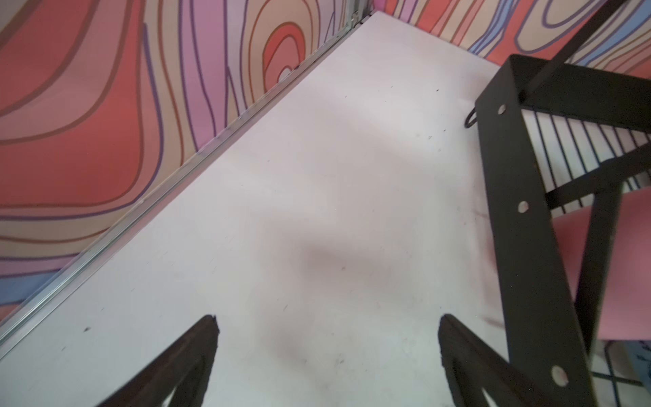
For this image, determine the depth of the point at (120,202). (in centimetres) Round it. The point at (120,202) sits about 24 centimetres away.
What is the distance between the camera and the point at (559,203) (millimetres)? The point at (559,203) sits about 143 millimetres away.
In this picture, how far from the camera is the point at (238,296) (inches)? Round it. It's roughly 7 inches from the lens.
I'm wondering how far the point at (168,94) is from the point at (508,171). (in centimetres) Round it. The distance is about 32 centimetres.
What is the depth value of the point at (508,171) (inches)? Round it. The depth is 7 inches.
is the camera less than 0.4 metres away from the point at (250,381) Yes.
